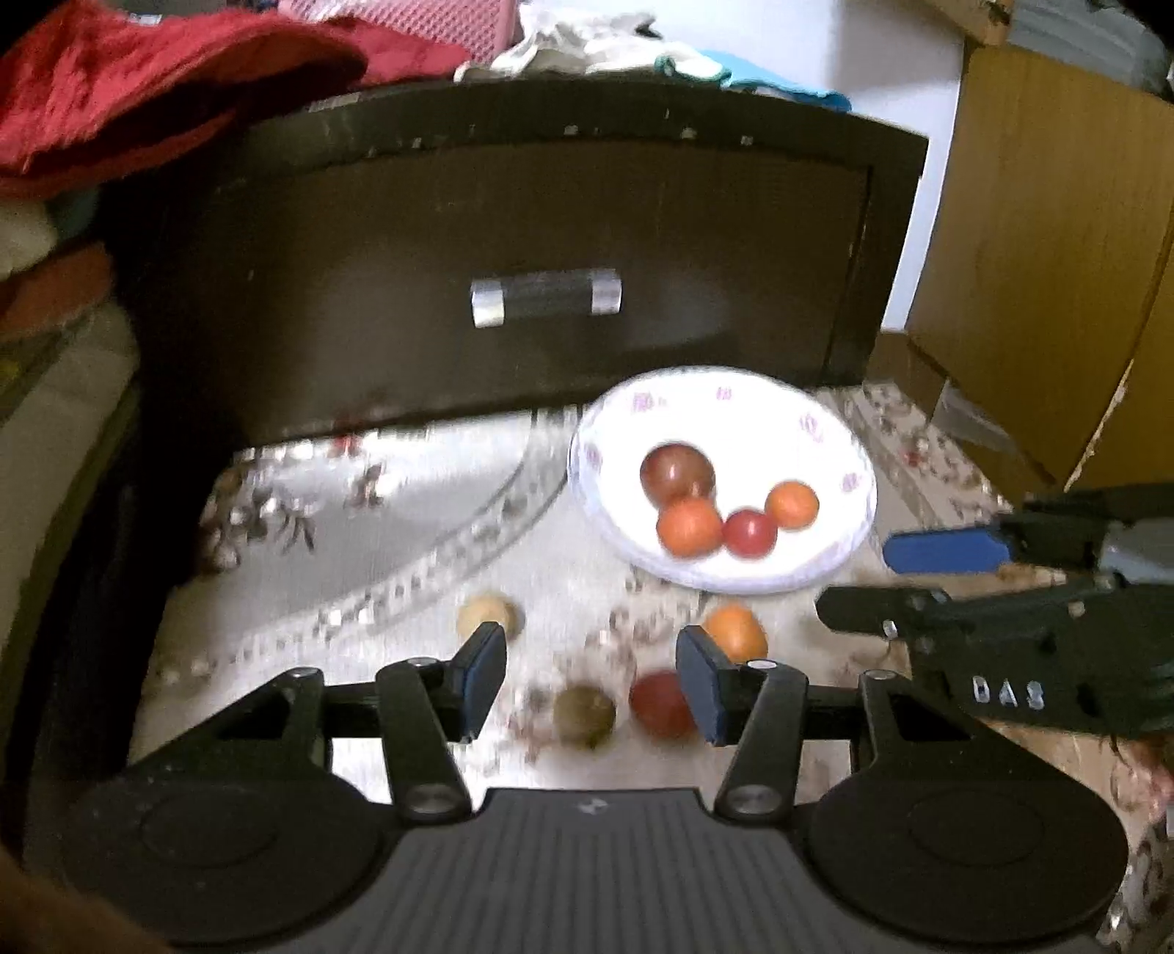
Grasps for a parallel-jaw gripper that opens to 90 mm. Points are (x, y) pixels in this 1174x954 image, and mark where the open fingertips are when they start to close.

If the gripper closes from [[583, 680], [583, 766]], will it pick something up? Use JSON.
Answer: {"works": true}

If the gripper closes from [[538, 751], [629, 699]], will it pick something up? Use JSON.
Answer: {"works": false, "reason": "blocked"}

